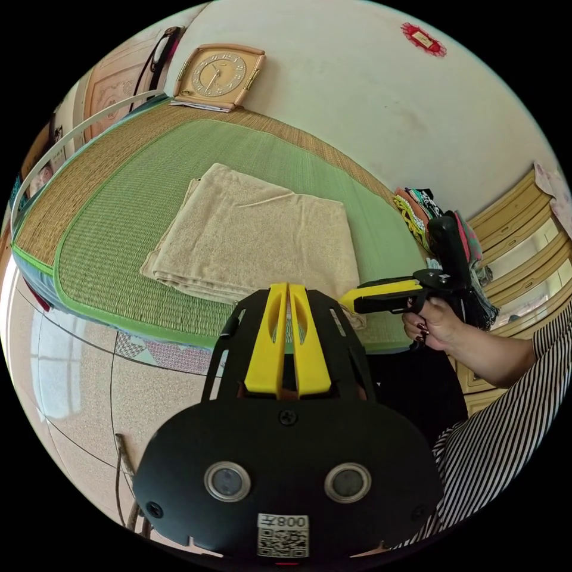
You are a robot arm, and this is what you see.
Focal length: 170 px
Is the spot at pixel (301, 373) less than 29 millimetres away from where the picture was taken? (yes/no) no
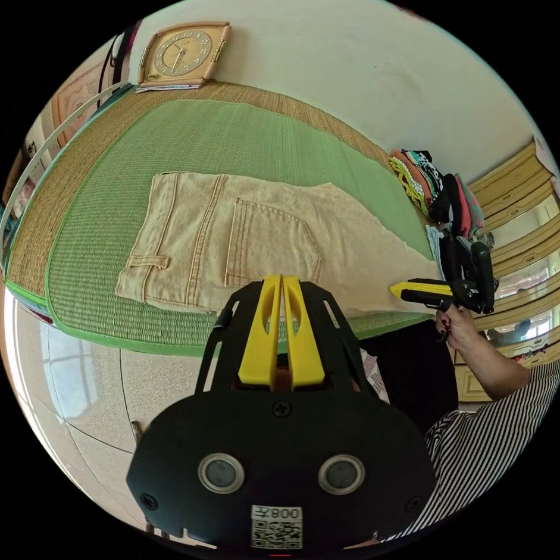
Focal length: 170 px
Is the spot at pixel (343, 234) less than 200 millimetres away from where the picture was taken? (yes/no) no
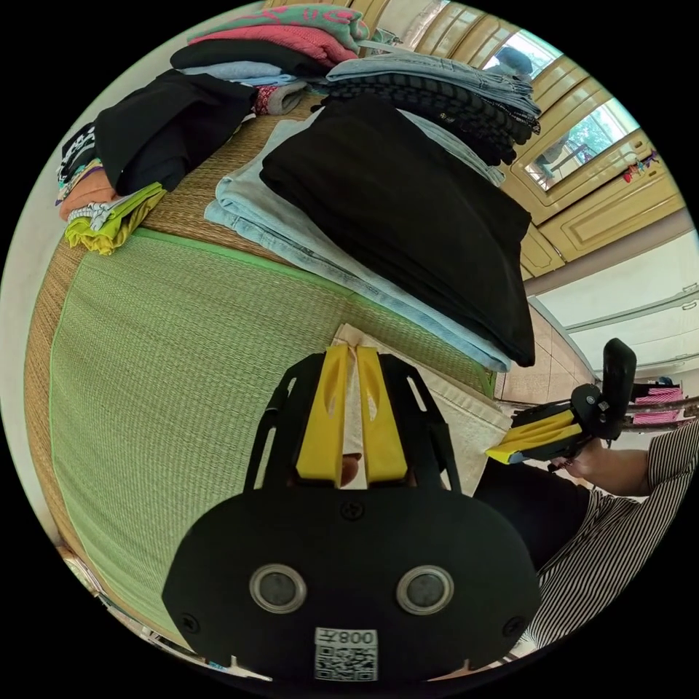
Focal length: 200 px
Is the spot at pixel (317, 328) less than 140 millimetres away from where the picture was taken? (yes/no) no
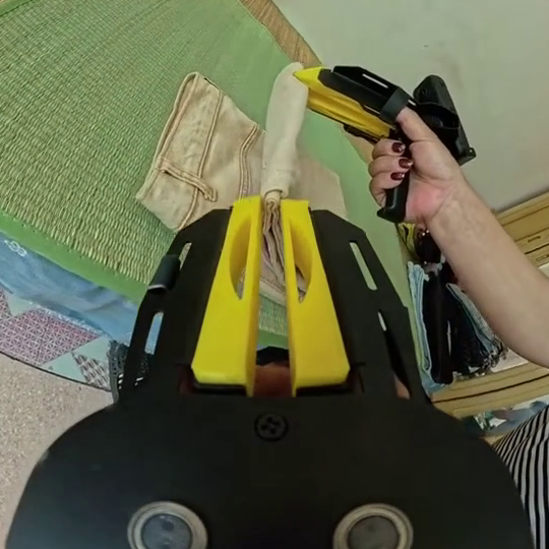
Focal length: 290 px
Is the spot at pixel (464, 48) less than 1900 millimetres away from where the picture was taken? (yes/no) yes
